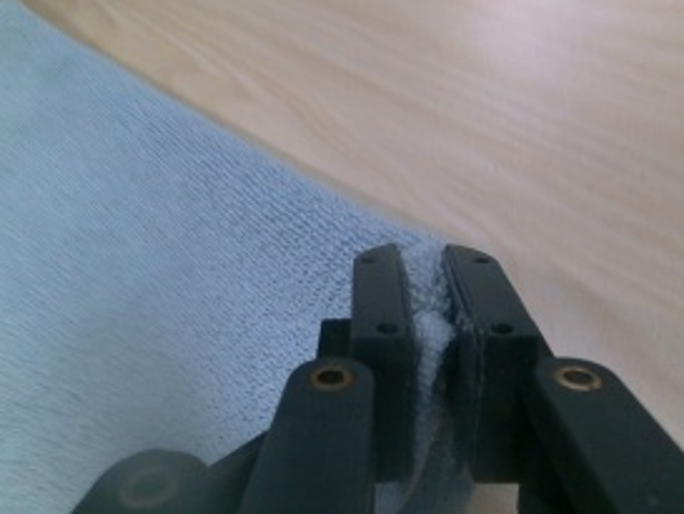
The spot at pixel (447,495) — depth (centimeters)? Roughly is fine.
9
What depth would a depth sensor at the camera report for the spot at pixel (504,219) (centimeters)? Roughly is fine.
16
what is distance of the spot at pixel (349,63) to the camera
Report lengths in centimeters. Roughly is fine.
22
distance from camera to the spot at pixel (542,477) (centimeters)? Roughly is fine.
7
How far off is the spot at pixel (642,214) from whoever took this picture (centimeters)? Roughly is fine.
14
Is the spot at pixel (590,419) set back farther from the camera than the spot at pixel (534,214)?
No.
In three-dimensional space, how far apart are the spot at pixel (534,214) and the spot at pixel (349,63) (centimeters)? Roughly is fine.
10
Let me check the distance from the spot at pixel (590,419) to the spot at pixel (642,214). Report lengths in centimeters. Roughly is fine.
10
